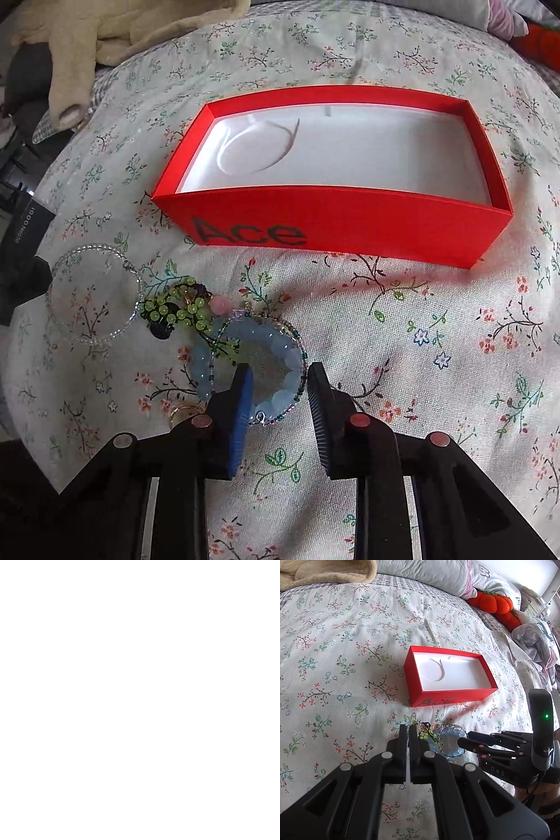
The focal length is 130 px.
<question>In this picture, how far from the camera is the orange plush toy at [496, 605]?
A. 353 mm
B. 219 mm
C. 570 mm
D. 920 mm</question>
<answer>C.</answer>
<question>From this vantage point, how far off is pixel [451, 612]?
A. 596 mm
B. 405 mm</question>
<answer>B.</answer>
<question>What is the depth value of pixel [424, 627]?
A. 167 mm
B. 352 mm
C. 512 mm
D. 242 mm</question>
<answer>B.</answer>
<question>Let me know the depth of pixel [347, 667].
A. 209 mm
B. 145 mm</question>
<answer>A.</answer>
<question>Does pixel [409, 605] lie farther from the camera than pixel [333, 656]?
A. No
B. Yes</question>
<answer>B.</answer>
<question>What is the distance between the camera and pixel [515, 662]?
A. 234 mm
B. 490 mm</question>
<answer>B.</answer>
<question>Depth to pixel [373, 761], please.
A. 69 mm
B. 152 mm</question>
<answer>A.</answer>
